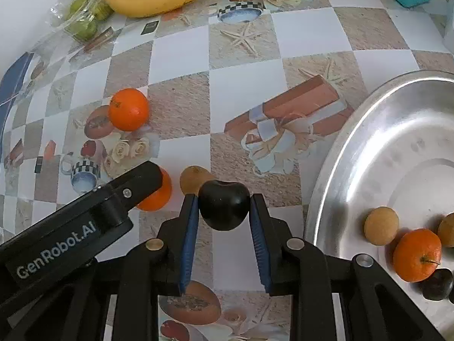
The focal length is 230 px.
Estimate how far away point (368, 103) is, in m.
0.127
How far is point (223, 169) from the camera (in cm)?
17.8
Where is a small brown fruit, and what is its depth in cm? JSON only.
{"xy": [194, 177], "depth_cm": 16.2}
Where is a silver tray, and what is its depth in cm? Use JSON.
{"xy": [387, 153], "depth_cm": 14.1}
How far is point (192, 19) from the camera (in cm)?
24.0
